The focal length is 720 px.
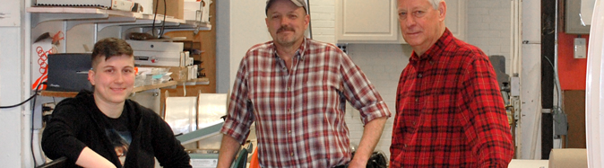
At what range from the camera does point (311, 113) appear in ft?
8.18

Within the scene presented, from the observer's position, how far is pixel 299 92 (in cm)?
251

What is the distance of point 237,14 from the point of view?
5317 millimetres

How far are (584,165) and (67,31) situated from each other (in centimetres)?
266

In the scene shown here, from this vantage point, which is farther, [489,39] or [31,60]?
[489,39]

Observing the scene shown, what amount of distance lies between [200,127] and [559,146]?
2.76 metres

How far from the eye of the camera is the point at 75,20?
11.4 ft

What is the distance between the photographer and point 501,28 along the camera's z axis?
715 cm

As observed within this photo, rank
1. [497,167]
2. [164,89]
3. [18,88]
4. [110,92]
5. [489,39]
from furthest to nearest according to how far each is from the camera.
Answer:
[489,39] > [164,89] > [18,88] > [110,92] > [497,167]

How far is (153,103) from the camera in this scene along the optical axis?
4547 millimetres

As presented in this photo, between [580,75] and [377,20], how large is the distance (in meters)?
1.94

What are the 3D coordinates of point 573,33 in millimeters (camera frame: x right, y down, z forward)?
(1940, -359, 5239)

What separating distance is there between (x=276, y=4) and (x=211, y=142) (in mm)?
1547

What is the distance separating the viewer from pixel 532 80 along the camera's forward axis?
5.17 metres

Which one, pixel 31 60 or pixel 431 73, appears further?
pixel 31 60

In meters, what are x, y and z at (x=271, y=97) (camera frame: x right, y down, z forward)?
(-0.11, 0.05, 2.52)

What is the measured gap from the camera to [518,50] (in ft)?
16.7

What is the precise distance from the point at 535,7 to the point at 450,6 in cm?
155

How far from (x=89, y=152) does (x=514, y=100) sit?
374 centimetres

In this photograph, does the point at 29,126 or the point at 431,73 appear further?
the point at 29,126

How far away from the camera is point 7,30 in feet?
10.1

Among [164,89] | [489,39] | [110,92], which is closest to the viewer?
[110,92]

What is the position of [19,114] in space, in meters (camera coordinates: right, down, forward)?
(-1.23, 0.13, 3.10)
